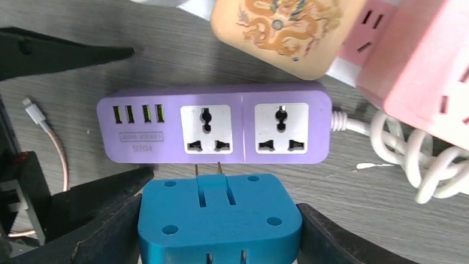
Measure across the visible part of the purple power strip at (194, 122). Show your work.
Actual size ≈ 15.8 cm
Edges: (99, 122), (330, 122)
Apparent size = 330 - 99 = 231 px
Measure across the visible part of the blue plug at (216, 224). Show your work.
Actual size ≈ 6.2 cm
Edges: (139, 233), (300, 216)
Apparent size = √((300 - 139)² + (233 - 216)²) = 162 px
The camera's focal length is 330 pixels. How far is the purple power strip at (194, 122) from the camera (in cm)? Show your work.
Distance from the camera = focal length × actual size / apparent size = 330 × 15.8 / 231 = 22.6 cm
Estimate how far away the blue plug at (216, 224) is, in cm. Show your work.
Distance from the camera = focal length × actual size / apparent size = 330 × 6.2 / 162 = 12.6 cm
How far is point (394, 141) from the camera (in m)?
0.209
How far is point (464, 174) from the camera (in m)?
0.192
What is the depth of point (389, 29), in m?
0.169
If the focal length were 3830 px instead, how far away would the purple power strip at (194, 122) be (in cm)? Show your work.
Distance from the camera = focal length × actual size / apparent size = 3830 × 15.8 / 231 = 262.0 cm
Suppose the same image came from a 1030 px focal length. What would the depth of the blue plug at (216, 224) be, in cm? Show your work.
Distance from the camera = focal length × actual size / apparent size = 1030 × 6.2 / 162 = 39.4 cm
